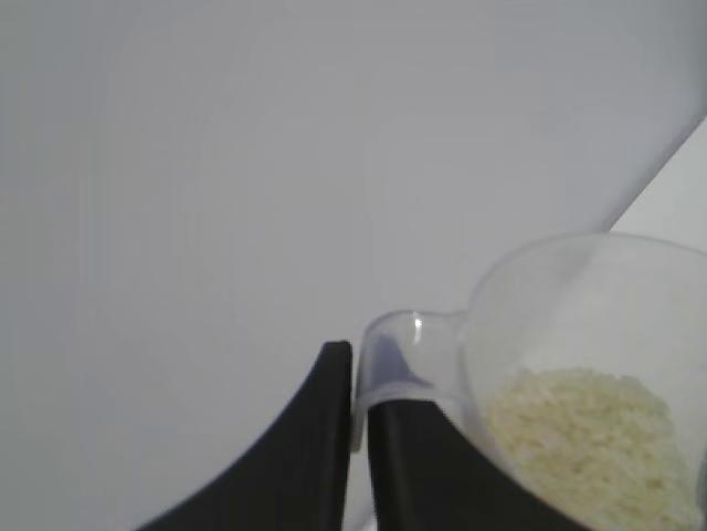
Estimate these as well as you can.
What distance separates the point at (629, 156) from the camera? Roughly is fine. 0.65 metres
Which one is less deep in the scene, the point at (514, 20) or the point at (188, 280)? the point at (188, 280)
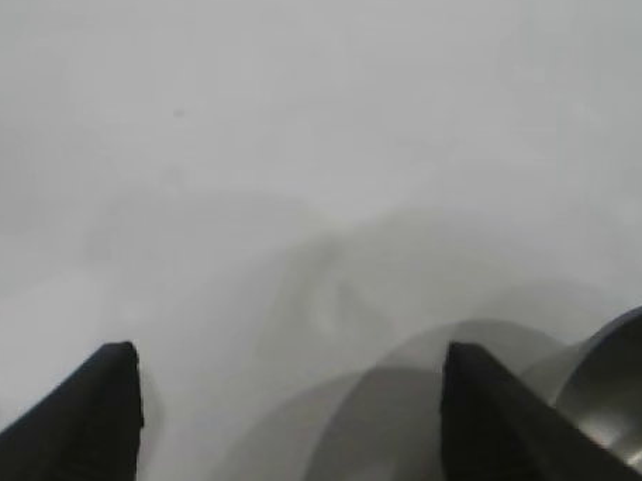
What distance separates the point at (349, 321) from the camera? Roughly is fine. 0.30 metres
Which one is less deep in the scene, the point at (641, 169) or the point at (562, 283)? the point at (562, 283)
